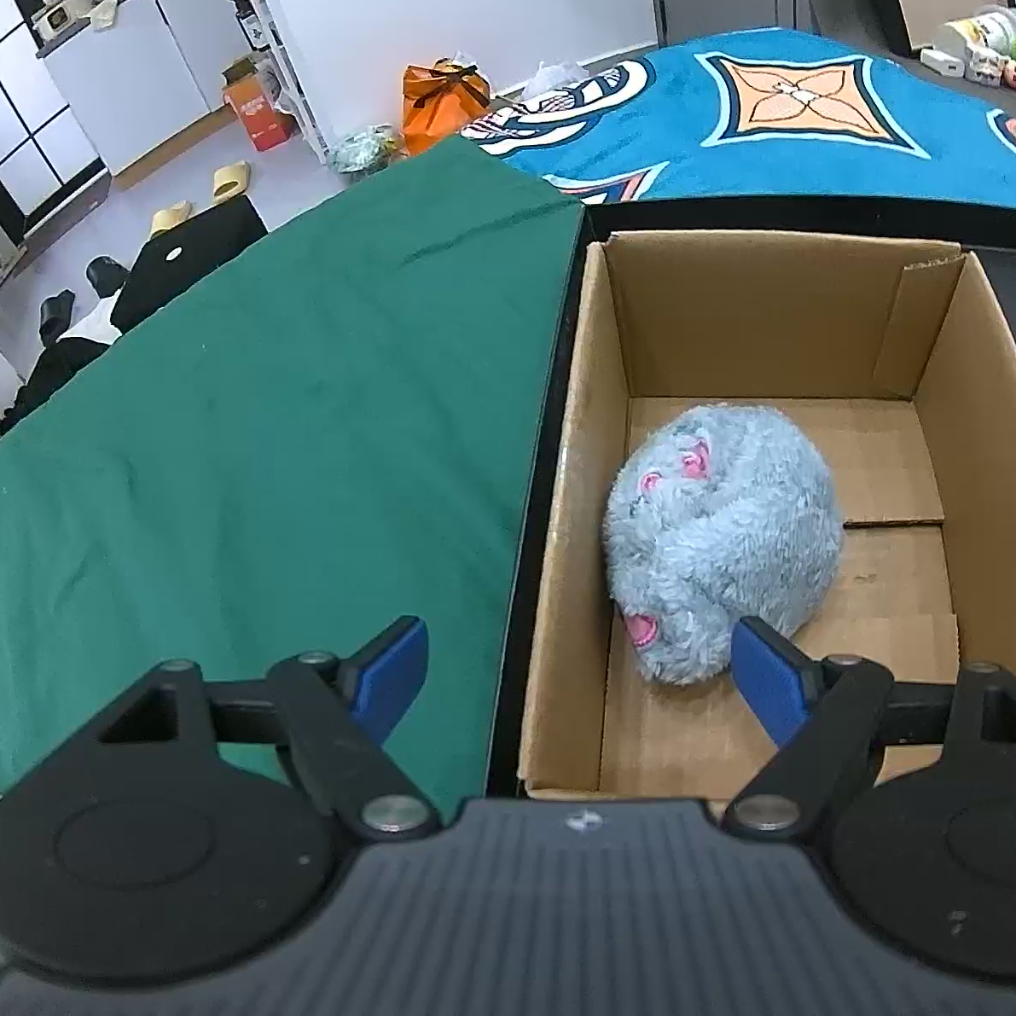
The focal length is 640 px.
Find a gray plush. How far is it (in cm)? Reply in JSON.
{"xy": [723, 525], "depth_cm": 18.6}
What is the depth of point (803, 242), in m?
0.220
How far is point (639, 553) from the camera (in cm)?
19.3
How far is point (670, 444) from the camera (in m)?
0.216
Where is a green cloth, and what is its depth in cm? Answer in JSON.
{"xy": [292, 463], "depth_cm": 34.8}
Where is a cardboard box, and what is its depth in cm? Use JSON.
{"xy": [885, 344], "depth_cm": 25.0}
